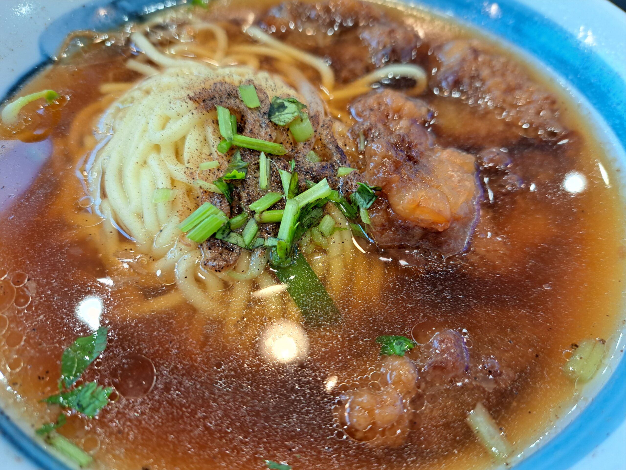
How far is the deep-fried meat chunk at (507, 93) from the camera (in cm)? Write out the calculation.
Opposite edges: (431, 101), (558, 101)
Real size ≈ 4.1 cm
Apparent size = 558 - 431 = 127 px
Focal length ≈ 430 px
Distance = focal length * real size / apparent size = 430 * 4.1 / 127 = 13.9 cm
